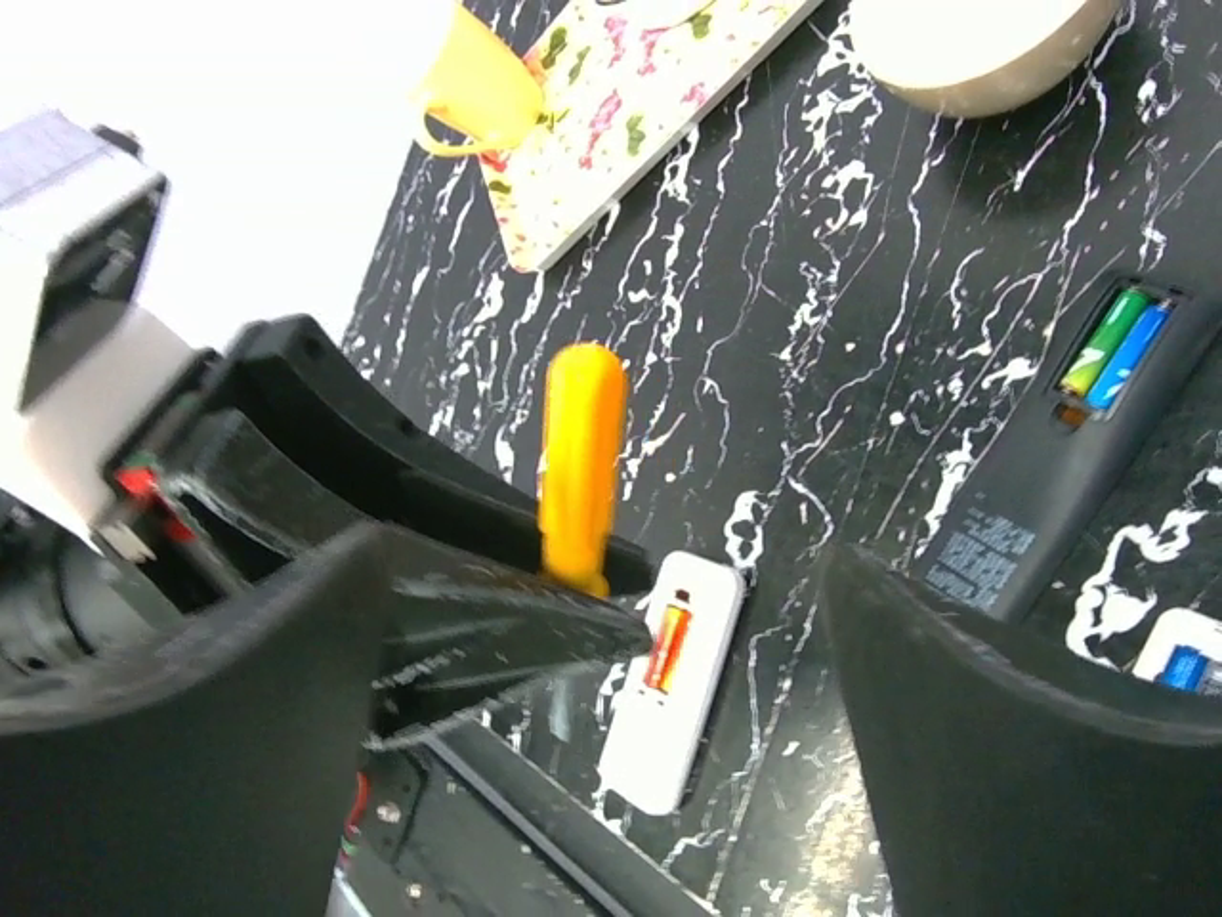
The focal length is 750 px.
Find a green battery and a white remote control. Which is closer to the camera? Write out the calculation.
Green battery: pixel (1131, 304), depth ≈ 28.7 cm
White remote control: pixel (663, 702), depth ≈ 38.6 cm
Depths: 28.7 < 38.6
Closer: green battery
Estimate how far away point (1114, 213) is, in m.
0.317
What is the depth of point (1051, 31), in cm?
29.0
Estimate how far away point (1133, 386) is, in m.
0.281
